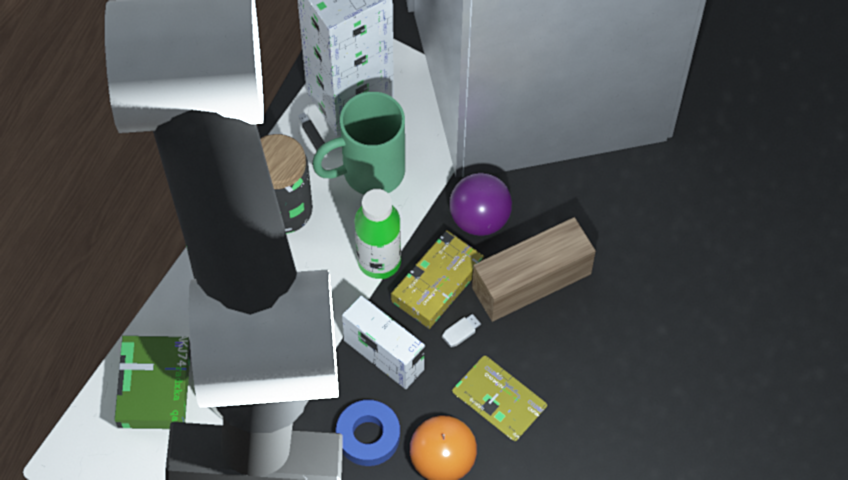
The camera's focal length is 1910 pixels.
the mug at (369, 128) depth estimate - 2.09 m
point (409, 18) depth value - 2.20 m
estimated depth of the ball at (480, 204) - 2.02 m
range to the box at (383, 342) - 1.94 m
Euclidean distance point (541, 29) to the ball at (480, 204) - 0.24 m
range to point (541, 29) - 1.86 m
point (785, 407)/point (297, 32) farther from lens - Point (297, 32)
